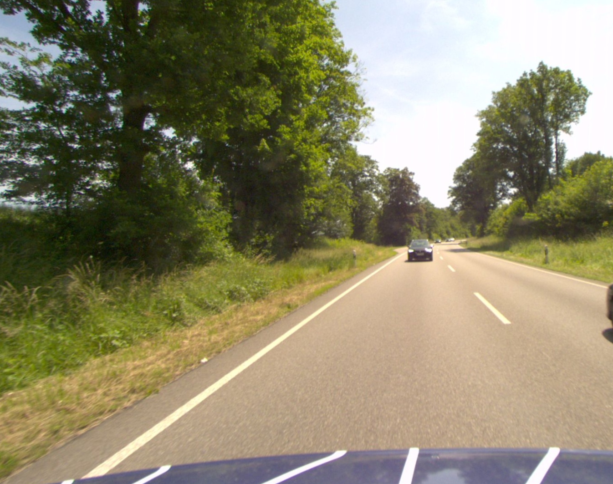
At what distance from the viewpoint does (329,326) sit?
8234mm

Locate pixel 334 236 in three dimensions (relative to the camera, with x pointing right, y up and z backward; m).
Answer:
(3.72, 0.58, -48.93)

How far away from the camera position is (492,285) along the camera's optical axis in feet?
41.7

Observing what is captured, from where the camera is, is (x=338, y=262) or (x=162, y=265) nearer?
(x=162, y=265)

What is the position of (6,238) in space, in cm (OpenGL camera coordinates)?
(-785, 8, -1404)

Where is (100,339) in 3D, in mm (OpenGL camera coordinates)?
(-2906, -1464, -7260)

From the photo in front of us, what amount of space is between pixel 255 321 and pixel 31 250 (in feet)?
22.6

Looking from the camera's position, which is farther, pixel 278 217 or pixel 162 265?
pixel 278 217

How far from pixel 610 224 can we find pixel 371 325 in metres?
23.1

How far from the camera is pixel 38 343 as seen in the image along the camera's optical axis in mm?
6560

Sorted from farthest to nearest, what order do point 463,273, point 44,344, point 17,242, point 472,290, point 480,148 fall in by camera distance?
point 480,148 → point 463,273 → point 17,242 → point 472,290 → point 44,344

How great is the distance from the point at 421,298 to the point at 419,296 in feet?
1.09

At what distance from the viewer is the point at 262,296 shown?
1264cm

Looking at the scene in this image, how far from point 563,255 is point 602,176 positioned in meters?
8.51

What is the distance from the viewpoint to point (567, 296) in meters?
9.62

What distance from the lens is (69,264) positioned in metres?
12.2

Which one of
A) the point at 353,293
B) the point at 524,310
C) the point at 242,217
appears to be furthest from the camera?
the point at 242,217

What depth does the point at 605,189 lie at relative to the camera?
80.9 ft

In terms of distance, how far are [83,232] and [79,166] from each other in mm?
2031

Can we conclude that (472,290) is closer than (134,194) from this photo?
Yes

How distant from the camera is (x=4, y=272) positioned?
10.5 meters

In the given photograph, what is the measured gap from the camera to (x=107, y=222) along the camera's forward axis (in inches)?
516

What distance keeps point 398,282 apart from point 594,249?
14.3 m
